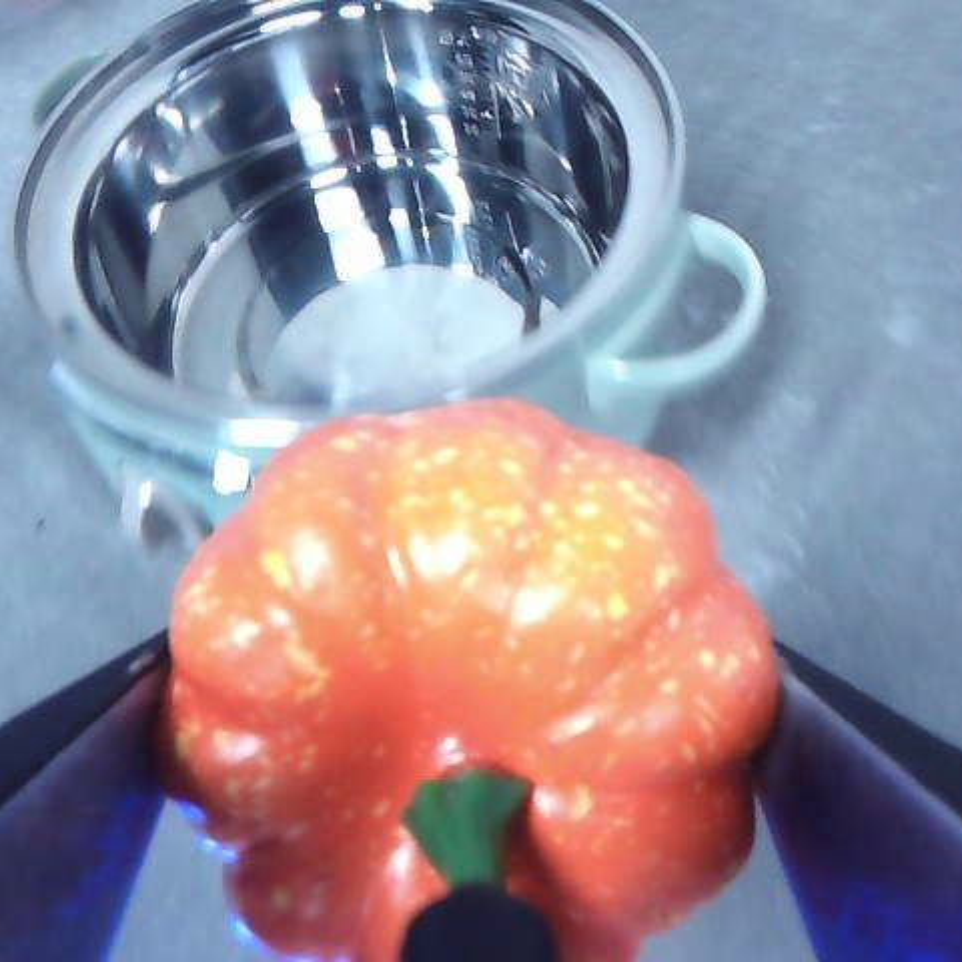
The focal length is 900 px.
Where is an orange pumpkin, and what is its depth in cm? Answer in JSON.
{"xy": [467, 662], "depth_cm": 9.3}
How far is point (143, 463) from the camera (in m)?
0.293
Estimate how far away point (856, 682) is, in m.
0.345
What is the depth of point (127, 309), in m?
0.361
